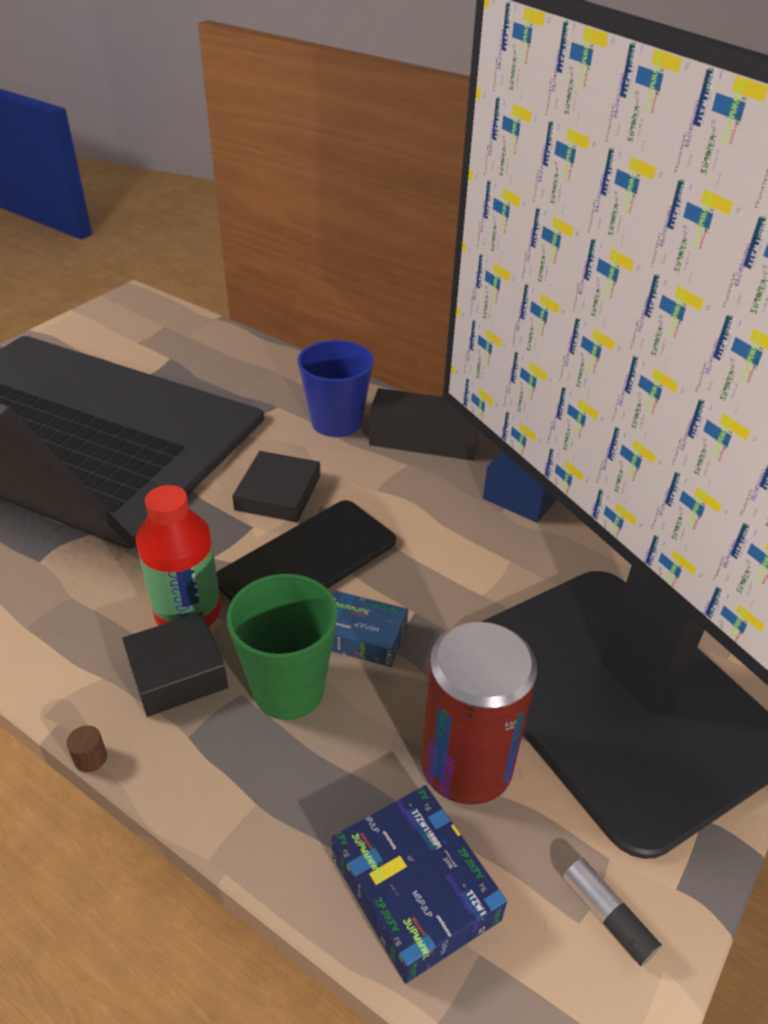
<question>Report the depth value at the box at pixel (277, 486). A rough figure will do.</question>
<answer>~794mm.</answer>
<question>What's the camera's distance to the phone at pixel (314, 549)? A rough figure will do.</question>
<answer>~749mm.</answer>
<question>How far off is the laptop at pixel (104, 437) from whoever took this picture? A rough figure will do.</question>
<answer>~856mm.</answer>
